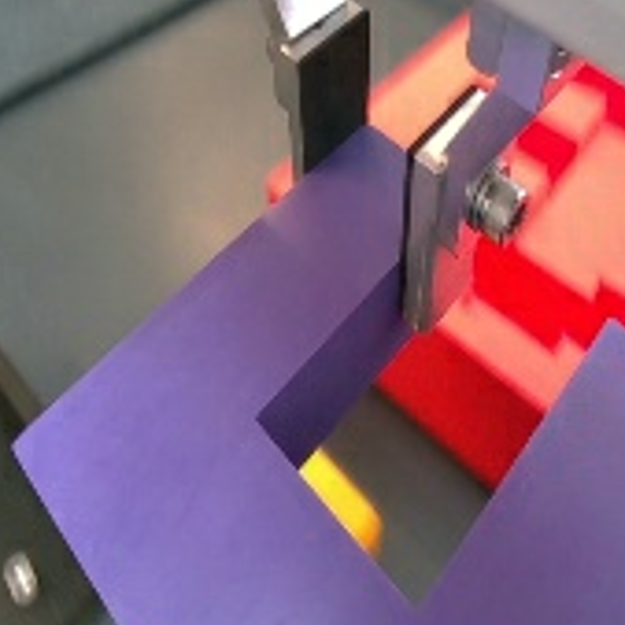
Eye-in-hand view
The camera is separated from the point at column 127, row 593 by 102 mm.
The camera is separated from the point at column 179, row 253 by 326 mm.
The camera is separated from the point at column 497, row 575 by 102 mm.
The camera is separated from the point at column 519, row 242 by 264 mm.
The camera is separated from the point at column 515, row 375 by 212 mm.
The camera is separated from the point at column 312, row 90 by 145 mm.
